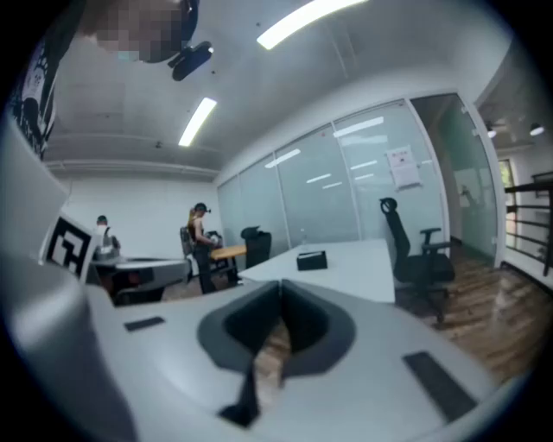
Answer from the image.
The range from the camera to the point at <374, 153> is 1.3m.
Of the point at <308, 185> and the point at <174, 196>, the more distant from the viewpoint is the point at <174, 196>.
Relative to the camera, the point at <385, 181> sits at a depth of 1.2m.
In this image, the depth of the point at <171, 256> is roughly 2.6m.
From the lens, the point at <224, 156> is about 3.3m away.
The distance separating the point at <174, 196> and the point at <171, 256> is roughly 1.6m.
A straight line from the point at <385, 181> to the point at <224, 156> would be 3.7m long.
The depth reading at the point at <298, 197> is 2.0m.
